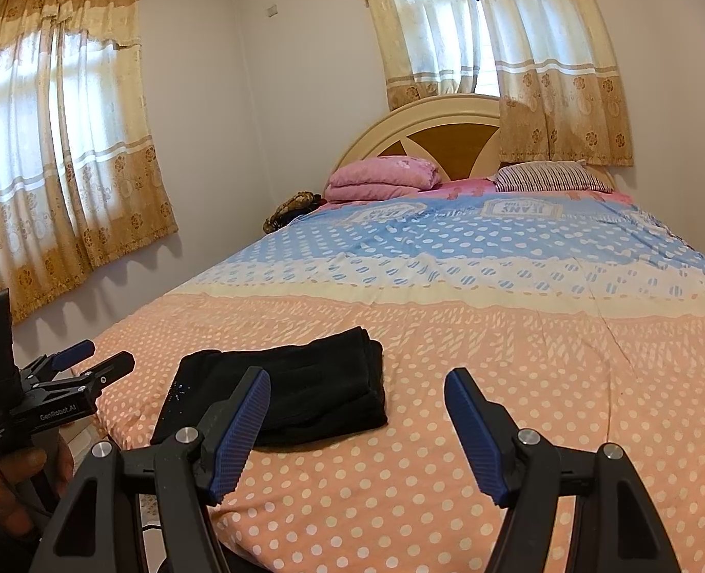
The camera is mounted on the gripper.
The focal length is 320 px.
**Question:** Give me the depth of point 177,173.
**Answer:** approximately 166.5 centimeters

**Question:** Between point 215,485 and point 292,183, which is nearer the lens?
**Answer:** point 215,485

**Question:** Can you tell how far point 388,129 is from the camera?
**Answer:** approximately 183.0 centimeters

